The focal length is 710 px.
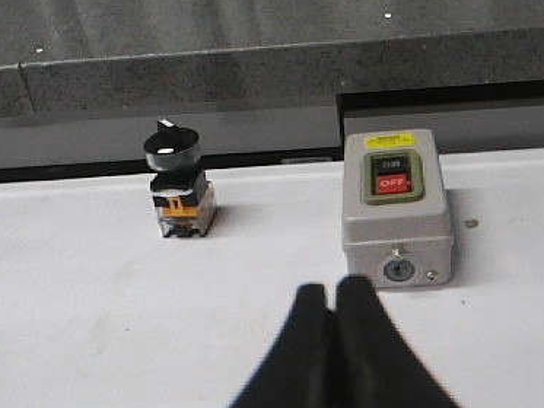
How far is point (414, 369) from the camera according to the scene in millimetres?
86

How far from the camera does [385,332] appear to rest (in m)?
0.095

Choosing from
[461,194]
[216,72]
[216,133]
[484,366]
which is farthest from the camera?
[216,133]

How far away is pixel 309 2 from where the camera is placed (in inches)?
21.40

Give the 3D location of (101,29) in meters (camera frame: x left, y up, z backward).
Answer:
(0.129, 0.133, -0.549)

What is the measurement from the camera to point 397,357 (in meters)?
0.089

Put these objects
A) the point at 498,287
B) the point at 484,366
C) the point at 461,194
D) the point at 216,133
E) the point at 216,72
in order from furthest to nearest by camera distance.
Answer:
1. the point at 216,133
2. the point at 216,72
3. the point at 461,194
4. the point at 498,287
5. the point at 484,366

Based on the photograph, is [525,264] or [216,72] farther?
[216,72]

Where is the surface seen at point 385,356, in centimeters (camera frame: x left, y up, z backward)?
(-1.4, -1.9, -8.9)

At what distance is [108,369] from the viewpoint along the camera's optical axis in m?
0.374

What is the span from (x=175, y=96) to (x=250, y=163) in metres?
0.075

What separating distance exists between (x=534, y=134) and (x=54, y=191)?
1.146 ft

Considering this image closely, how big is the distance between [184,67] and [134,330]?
0.182 metres

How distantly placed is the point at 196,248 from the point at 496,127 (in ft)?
0.718

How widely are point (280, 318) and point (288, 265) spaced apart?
0.043 meters

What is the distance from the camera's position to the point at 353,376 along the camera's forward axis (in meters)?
0.086

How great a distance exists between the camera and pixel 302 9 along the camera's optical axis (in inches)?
20.77

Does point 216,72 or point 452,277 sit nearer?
point 452,277

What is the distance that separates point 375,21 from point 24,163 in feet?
0.927

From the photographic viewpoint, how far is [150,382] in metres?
0.361

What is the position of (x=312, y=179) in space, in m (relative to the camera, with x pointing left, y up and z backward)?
(-0.028, 0.017, -0.497)

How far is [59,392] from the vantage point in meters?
0.368
